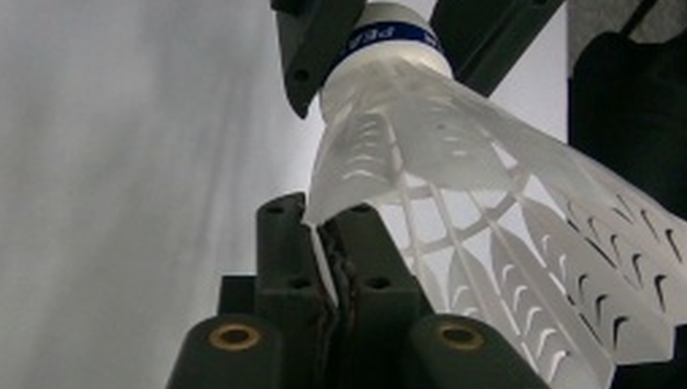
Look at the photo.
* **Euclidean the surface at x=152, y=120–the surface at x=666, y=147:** 0.204 meters.
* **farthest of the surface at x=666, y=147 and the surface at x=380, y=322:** The surface at x=666, y=147.
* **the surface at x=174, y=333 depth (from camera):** 0.157 meters.
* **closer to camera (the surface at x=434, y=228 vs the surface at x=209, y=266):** The surface at x=434, y=228.
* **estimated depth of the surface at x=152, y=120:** 0.172 meters.
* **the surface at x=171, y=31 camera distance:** 0.183 meters.
